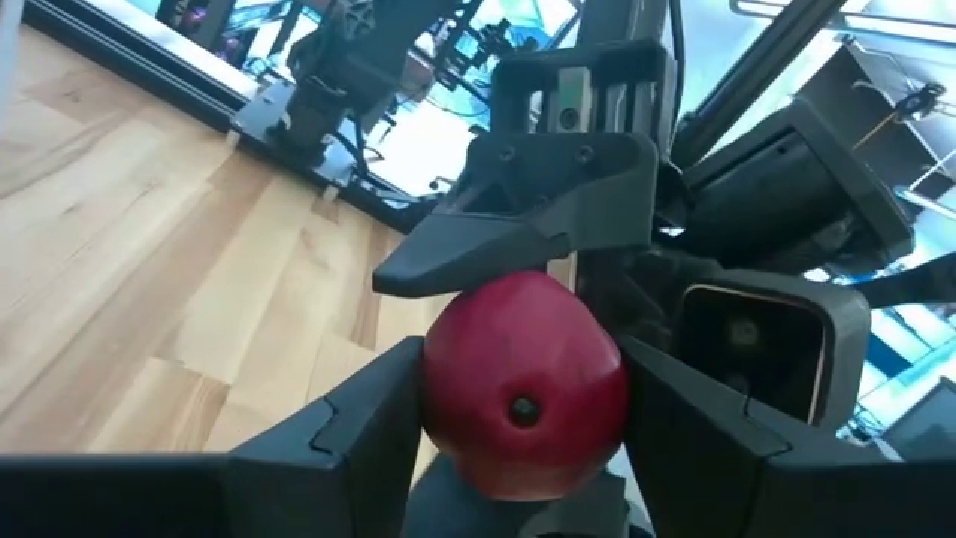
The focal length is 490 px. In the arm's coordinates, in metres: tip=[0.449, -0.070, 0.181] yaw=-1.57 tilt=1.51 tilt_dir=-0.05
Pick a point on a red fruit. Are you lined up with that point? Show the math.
Red fruit: pixel (522, 380)
Going straight down, the gripper lands: below the image
Gap right in the image ≈ -0.007 m
Gap up in the image ≈ -0.019 m, ignoring height (the point only appears above the landing spot because of the viewpoint)
Image right, in the arm's axes = (cos(yaw), sin(yaw)) = (cos(-1.57), sin(-1.57)) = (0.001, -1.000)
Image up, in the arm's axes = (-sin(yaw), cos(yaw)) = (1.000, 0.001)
Move = gap right × image right + gap up × image up = -0.007 × (0.001, -1.000) + (-0.019) × (1.000, 0.001) = (-0.019, 0.007) m
Target = tip + move = (0.449, -0.070) + (-0.019, 0.007) = (0.430, -0.063) m
Length of the move = √((-0.019)² + 0.007²) = 0.02025 m
Lined up (within 0.02 m)? 0.02025 ≥ 0.02, so no
